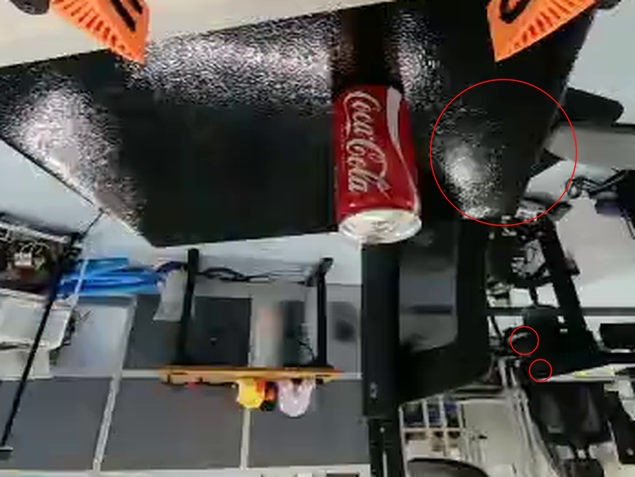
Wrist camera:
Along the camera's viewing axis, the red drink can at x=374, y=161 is 0.9 ft out.
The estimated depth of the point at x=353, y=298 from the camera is 11.7 ft.
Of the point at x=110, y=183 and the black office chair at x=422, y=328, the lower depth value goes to the point at x=110, y=183.
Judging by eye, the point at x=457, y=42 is 0.9 ft from the camera.
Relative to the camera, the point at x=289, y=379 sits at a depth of 9.6 ft.
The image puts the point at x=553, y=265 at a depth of 7.6 ft.
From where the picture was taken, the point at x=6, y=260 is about 7.8 ft away.
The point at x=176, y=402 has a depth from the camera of 10.1 ft.
